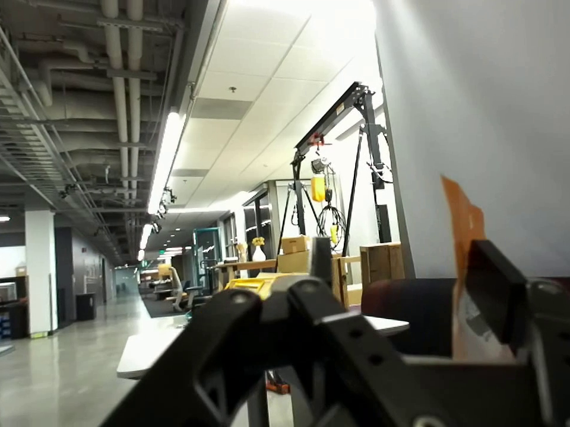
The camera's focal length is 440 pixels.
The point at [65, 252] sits 778.2 cm from the camera.
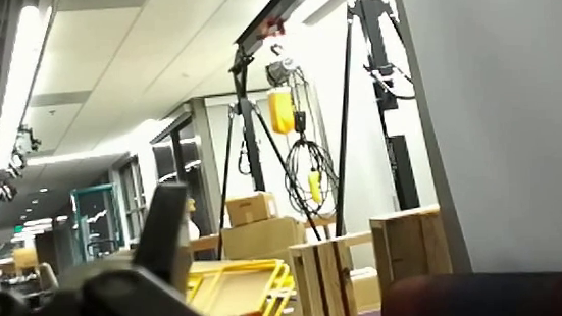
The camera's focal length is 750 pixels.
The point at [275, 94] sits 481.8 cm from the camera.
